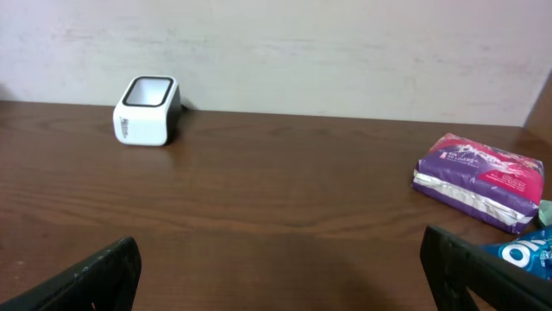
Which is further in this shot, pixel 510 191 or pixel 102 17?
pixel 102 17

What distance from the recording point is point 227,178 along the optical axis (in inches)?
16.11

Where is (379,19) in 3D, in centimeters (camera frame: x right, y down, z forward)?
(19.0, -24.1, 49.7)

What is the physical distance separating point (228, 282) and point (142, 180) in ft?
0.682

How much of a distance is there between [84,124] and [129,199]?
0.886 ft

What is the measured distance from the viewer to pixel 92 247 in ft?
0.959

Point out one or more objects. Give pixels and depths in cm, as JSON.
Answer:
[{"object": "purple-pink packet", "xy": [477, 180], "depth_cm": 34.0}, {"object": "blue Oreo pack", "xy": [520, 253], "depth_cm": 26.8}]

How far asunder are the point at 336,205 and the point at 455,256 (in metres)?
0.296

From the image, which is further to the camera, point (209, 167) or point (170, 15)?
point (170, 15)

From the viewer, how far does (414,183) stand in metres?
0.394

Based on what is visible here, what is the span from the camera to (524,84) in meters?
0.554

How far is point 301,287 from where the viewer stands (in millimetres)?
265

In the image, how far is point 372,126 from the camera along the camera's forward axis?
58.6 cm

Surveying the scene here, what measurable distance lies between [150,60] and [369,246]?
1.672 ft

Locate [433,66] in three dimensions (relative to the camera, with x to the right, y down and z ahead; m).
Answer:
(0.311, -0.172, 0.540)

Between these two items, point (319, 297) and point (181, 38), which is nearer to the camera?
point (319, 297)

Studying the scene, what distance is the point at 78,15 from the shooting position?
1.667ft

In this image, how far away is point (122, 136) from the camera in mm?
460
